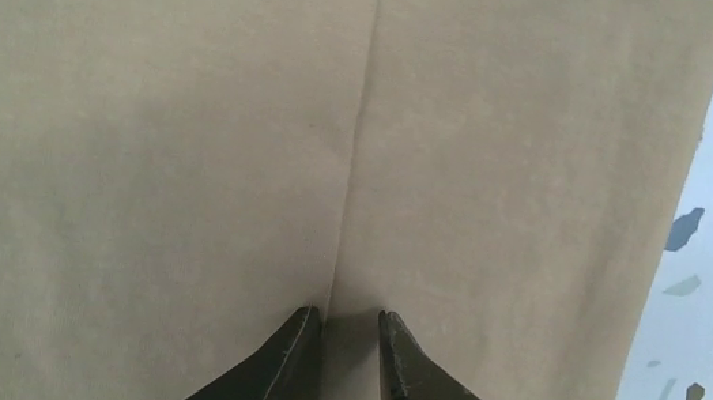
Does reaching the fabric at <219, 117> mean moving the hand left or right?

Left

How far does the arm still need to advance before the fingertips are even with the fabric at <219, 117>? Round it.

About 0.03 m

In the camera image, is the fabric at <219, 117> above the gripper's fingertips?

Yes

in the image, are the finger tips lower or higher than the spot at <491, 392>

Higher

